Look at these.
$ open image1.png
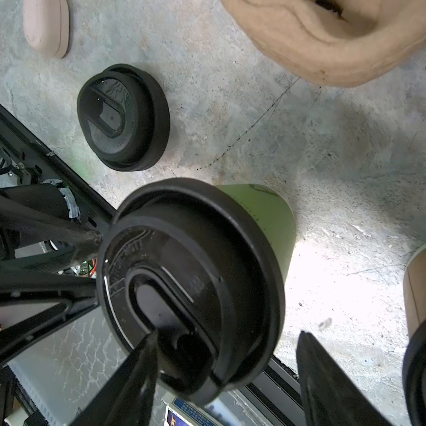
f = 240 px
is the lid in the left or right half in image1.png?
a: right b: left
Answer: b
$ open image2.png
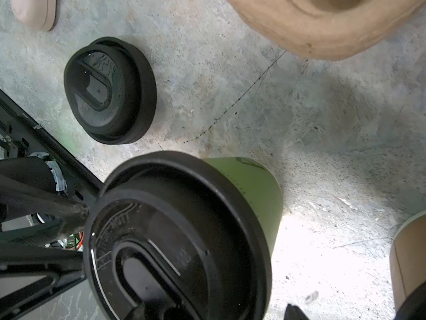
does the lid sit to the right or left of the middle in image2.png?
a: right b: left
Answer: b
